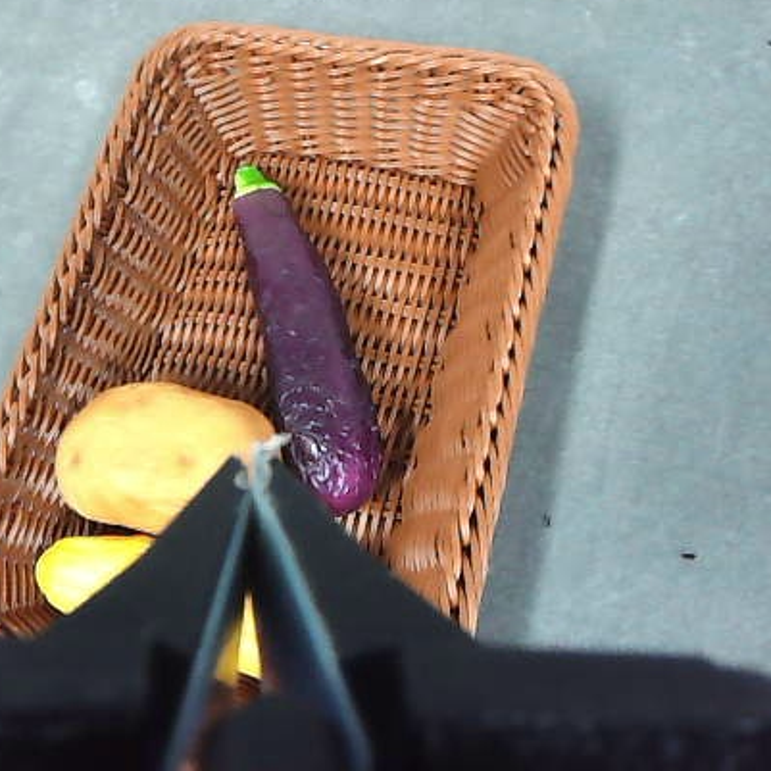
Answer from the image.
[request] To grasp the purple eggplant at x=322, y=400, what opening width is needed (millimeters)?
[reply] Roughly 34 mm.
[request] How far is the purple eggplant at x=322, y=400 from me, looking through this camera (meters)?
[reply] Roughly 0.333 m.
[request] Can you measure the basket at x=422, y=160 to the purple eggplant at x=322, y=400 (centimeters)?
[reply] Roughly 13.3 cm.
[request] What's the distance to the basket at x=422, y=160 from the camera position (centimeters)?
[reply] Roughly 39.9 cm.
